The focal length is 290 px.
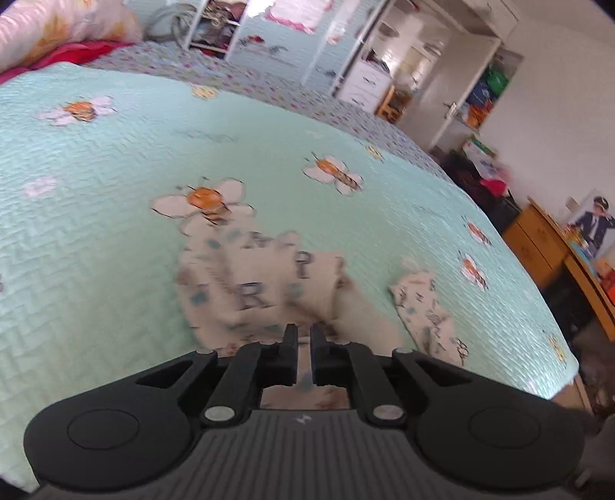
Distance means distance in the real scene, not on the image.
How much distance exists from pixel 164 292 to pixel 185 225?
98mm

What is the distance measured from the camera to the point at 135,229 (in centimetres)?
27.1

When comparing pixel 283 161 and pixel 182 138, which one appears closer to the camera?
pixel 182 138

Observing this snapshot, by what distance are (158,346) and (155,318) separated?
2.8 centimetres

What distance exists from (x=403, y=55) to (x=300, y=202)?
3216mm

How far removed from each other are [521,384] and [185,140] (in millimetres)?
742

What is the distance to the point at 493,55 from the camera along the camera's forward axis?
174.9 cm

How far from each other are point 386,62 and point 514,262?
2336 mm

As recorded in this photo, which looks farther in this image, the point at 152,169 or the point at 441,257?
the point at 441,257

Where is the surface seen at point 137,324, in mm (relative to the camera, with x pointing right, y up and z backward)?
(-137, -53, -205)

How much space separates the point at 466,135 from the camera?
2.243 m

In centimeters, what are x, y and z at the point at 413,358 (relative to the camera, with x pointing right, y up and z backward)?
(3.7, -3.2, -8.7)

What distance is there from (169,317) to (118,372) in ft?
0.226

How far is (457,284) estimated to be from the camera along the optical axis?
19.34 inches

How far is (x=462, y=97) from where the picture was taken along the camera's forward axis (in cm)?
213.3

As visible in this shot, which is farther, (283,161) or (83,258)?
(283,161)

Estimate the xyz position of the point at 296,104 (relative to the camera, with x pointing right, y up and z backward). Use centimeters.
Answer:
(-2.5, 58.0, -95.5)

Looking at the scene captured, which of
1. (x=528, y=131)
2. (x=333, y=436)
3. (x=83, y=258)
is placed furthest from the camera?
(x=528, y=131)

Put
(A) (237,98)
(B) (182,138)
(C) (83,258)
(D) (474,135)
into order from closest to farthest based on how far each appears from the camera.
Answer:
(C) (83,258) < (B) (182,138) < (A) (237,98) < (D) (474,135)

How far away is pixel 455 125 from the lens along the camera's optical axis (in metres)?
2.360

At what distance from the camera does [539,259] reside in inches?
47.07

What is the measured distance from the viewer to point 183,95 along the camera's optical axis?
0.600m

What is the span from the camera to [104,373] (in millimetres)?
162
